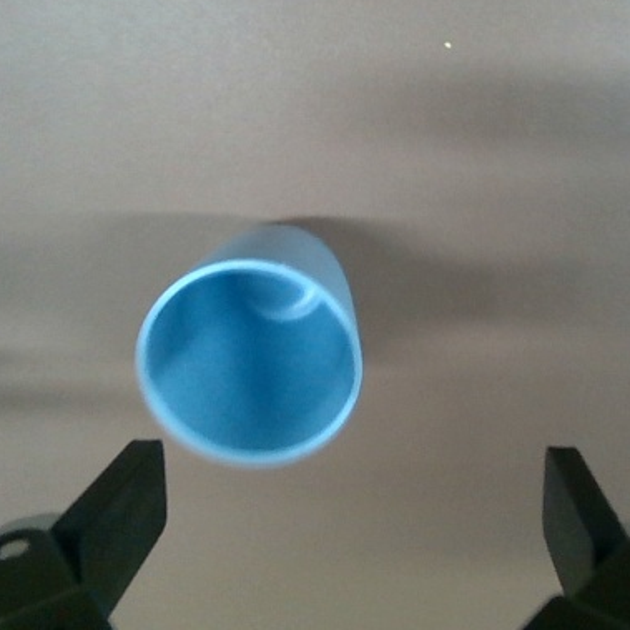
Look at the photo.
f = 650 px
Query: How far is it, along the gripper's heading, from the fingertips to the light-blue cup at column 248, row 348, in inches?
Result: 5.6 in
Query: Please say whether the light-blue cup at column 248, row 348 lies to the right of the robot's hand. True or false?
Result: false
